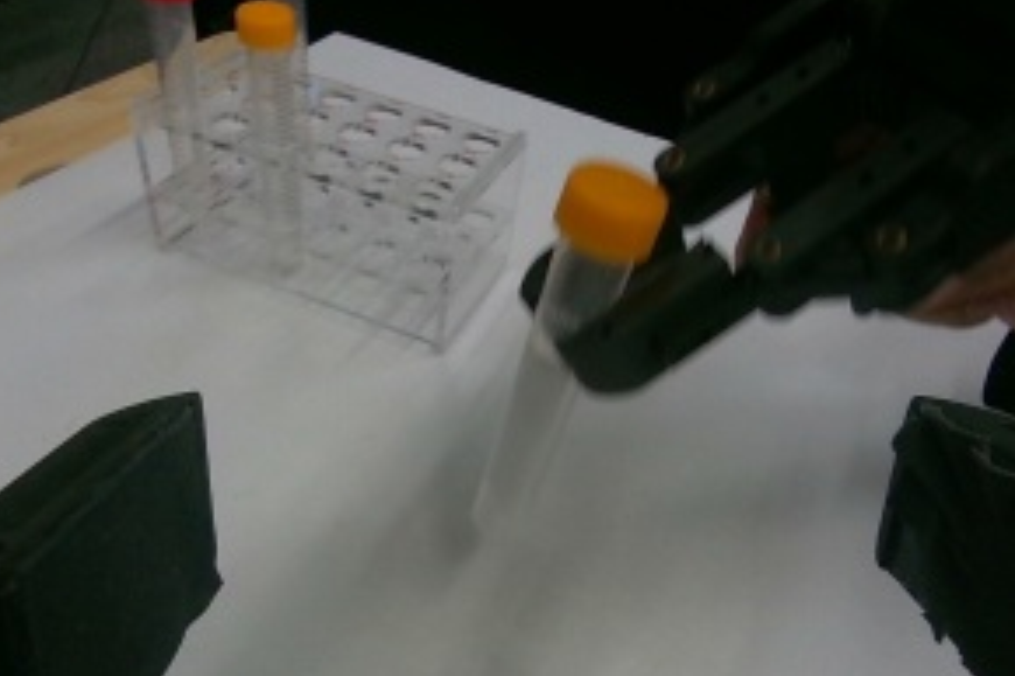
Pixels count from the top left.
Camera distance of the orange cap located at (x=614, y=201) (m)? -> ~0.146 m
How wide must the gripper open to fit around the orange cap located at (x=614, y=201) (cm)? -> ~2.0 cm
